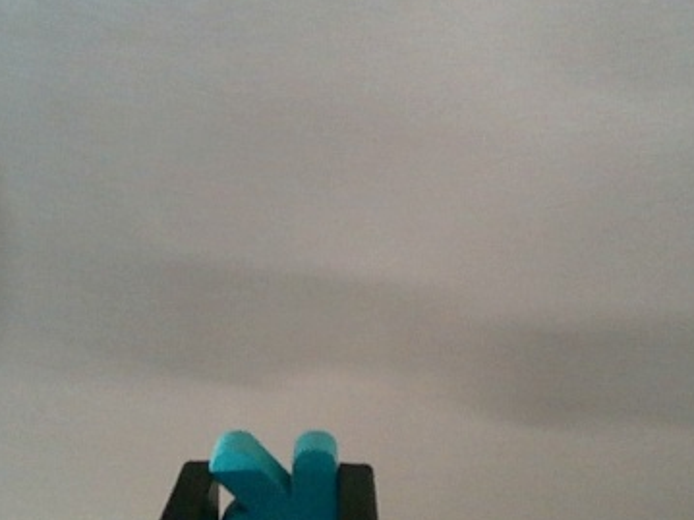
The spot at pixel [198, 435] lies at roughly 10.4in from the camera.
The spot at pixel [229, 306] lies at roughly 9.5in from the camera.
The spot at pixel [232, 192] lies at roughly 8.9in from the camera.
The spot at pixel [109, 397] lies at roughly 10.5in from the camera.
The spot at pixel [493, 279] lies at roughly 8.7in from the camera.
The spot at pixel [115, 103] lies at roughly 8.7in from the camera.
